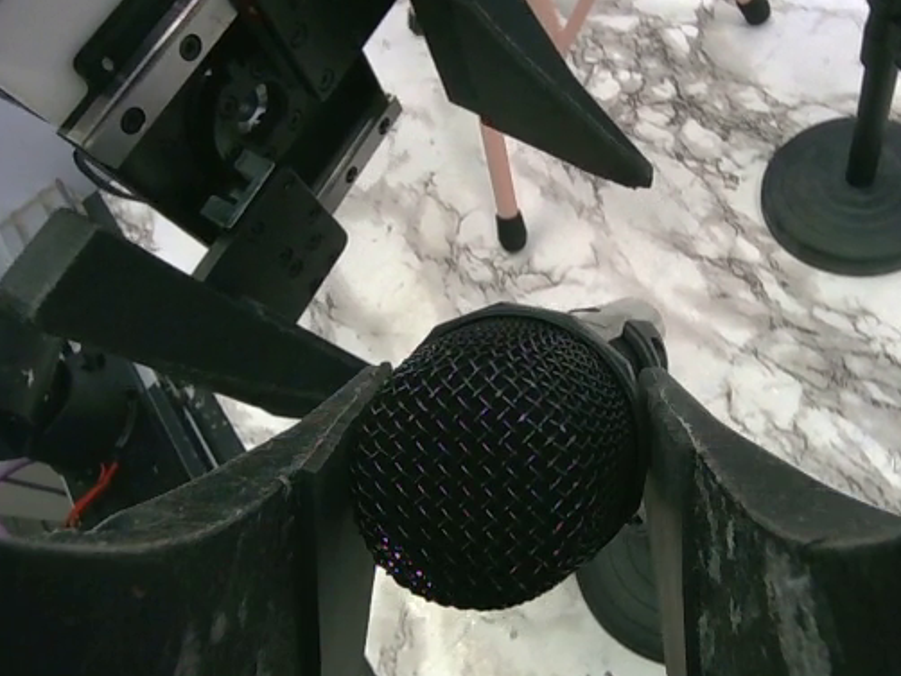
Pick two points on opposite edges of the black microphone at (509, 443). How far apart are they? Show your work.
Actual span ≈ 4.9 cm
Opposite edges: (504, 305), (516, 602)
Apparent span = sqrt((516 - 504)^2 + (602 - 305)^2) = 297 px
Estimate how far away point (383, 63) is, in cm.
61.4
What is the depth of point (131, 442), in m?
0.473
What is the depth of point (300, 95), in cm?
19.3
